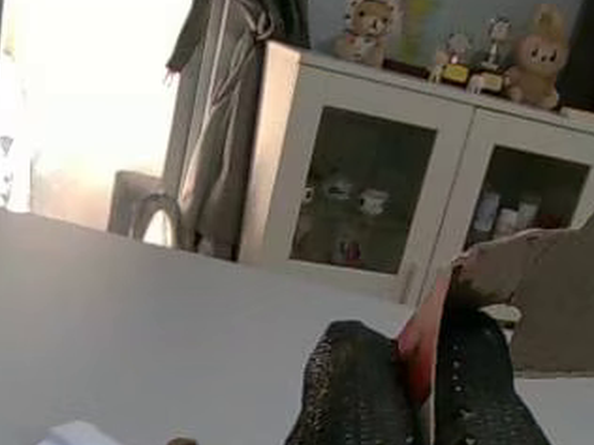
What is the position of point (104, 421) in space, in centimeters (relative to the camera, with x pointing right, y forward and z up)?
(-10.6, 41.6, -11.0)

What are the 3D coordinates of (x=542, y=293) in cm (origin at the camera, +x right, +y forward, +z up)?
(3.3, 10.0, -1.0)

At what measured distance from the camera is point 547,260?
0.313 ft

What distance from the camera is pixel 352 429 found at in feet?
0.227

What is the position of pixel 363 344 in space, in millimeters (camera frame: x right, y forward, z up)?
(8, 90, -15)

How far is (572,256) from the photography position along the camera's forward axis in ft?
0.312

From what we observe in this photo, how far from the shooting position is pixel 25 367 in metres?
0.455

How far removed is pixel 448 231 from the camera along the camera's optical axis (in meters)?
1.543

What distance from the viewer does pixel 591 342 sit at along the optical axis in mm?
109

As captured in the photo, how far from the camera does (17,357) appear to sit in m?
0.463

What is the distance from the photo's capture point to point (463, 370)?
0.280 ft

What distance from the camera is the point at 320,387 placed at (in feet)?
0.264
